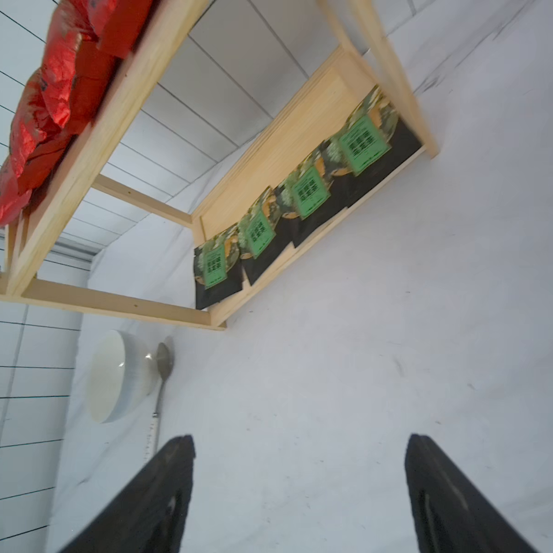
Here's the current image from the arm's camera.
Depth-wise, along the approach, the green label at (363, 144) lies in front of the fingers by 0.258m.
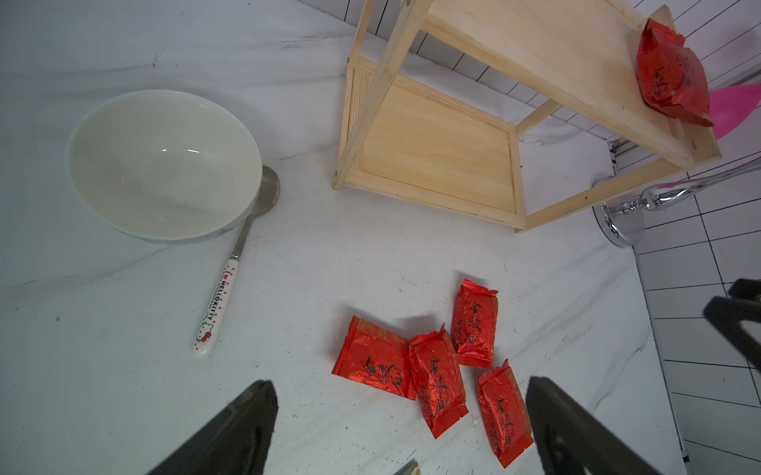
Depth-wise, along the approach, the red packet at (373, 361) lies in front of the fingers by 0.126m.
